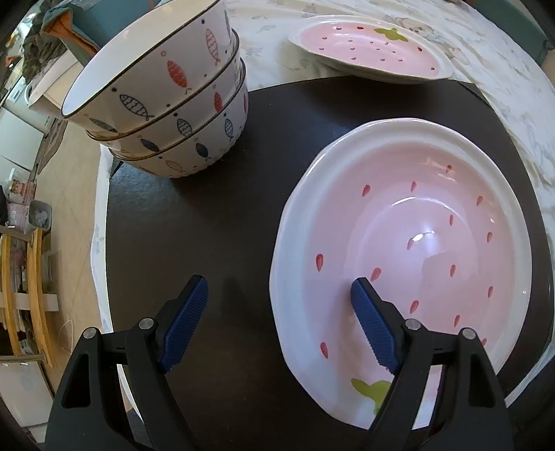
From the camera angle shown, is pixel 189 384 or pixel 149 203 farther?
pixel 149 203

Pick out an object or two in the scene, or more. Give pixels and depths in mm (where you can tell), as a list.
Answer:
- table (507,76)
- pink plate (400,264): 115 mm
- dark mat (213,222): 151 mm

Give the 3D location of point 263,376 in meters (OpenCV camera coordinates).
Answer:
(-0.010, 0.101, 0.121)

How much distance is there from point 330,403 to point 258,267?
9.4 centimetres

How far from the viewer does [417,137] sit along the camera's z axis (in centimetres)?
12.1

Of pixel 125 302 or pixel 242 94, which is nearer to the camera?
pixel 242 94

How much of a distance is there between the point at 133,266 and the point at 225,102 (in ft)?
0.471

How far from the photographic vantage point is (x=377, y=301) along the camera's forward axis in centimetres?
8.6

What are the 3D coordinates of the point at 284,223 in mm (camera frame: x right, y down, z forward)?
(3, -1, 104)

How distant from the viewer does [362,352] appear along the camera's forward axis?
0.102m

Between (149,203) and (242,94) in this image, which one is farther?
(149,203)

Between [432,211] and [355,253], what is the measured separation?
0.209 ft

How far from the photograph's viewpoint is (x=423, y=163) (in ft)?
0.404

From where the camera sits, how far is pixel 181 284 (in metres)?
0.142

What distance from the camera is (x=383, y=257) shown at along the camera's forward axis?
118 mm

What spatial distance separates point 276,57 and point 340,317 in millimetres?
256

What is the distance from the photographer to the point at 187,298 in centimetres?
8.8

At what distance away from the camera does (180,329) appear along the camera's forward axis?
7.5 cm
